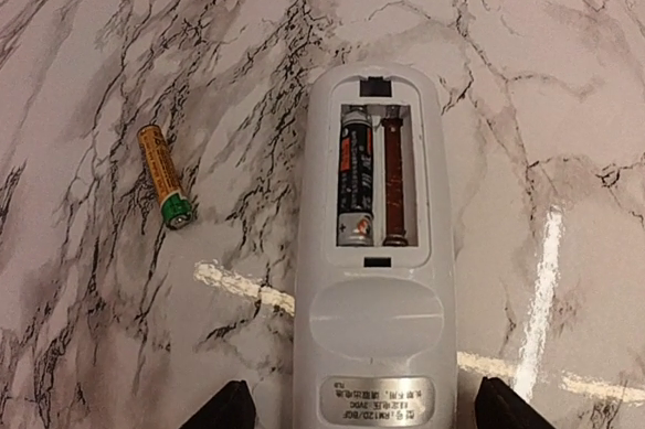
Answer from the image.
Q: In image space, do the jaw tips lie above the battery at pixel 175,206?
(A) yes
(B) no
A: (B) no
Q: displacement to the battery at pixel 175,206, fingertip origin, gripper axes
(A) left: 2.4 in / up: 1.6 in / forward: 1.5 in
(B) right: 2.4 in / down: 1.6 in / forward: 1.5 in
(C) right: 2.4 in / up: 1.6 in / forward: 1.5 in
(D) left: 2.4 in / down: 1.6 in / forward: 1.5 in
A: (A) left: 2.4 in / up: 1.6 in / forward: 1.5 in
